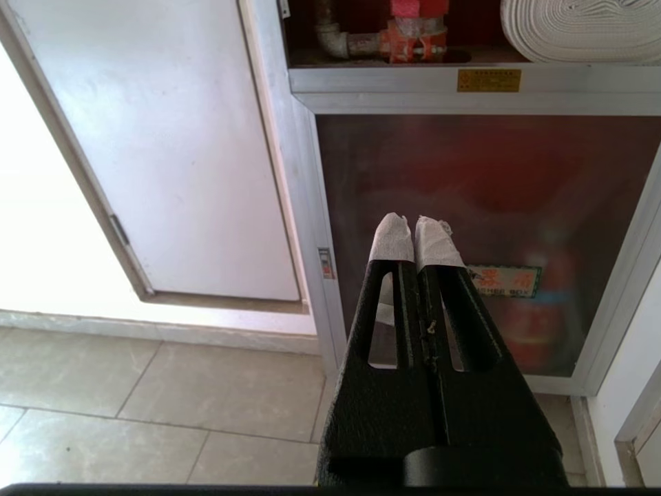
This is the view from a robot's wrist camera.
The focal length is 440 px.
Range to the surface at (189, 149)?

112.4 centimeters.

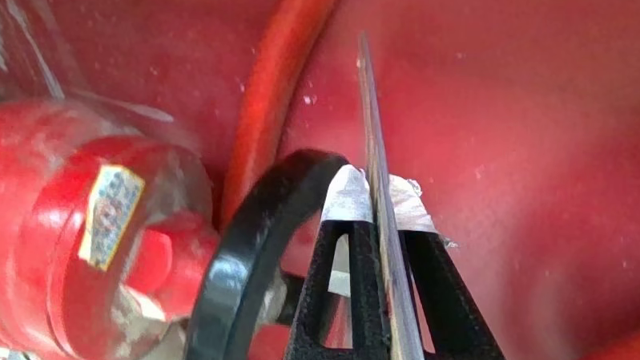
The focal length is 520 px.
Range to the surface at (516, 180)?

21.2 centimeters.

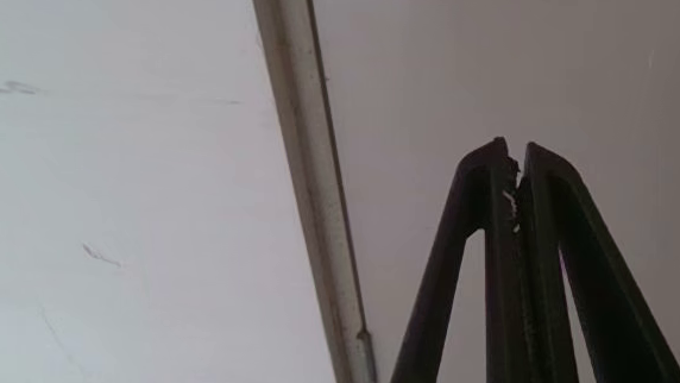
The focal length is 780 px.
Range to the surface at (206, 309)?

84.5 centimeters.

